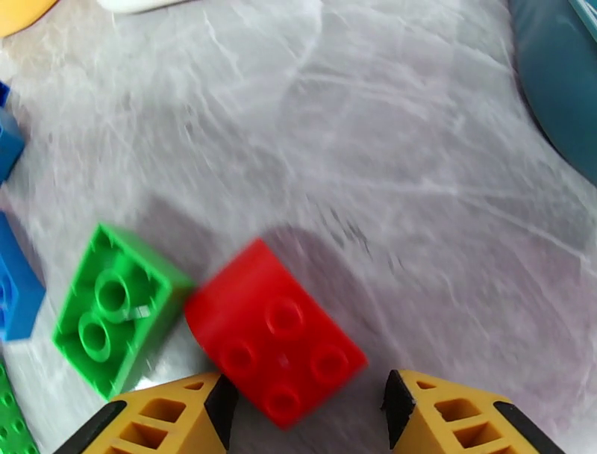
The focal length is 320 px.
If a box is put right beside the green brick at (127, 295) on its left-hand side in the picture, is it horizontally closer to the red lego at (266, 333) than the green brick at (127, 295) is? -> No
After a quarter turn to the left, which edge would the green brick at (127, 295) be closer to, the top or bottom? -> Bottom
